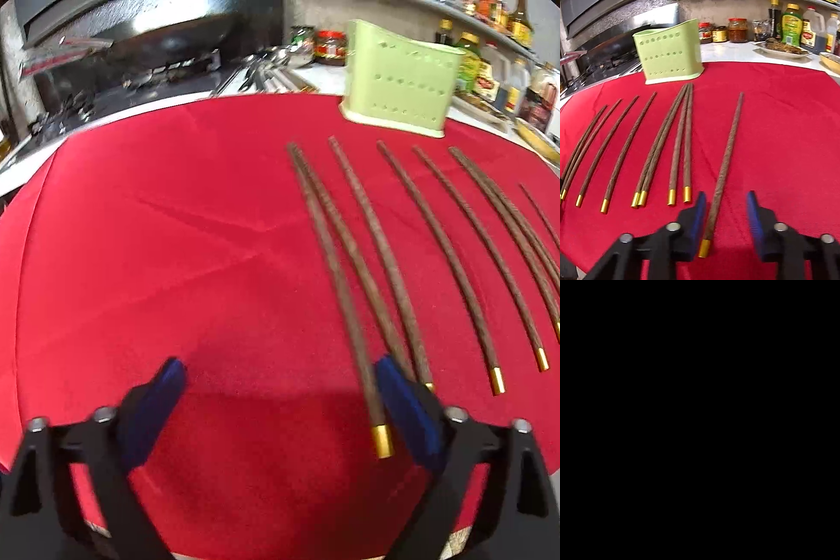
Operator: Give me the depth of the red cloth at x=802, y=146.
Robot: Approx. 16.5 centimeters
Operator: What's the depth to point x=778, y=224?
Robot: Approx. 6.9 centimeters
Operator: What's the z-distance of the green perforated utensil holder at x=668, y=54 from the camera?
Robot: Approx. 31.4 centimeters
Operator: Which object lies further away from the lens, point x=773, y=32 or point x=831, y=220?
Robot: Point x=773, y=32
Operator: How far away does point x=735, y=124 sit from the point where this was shot?
Robot: Approx. 20.5 centimeters
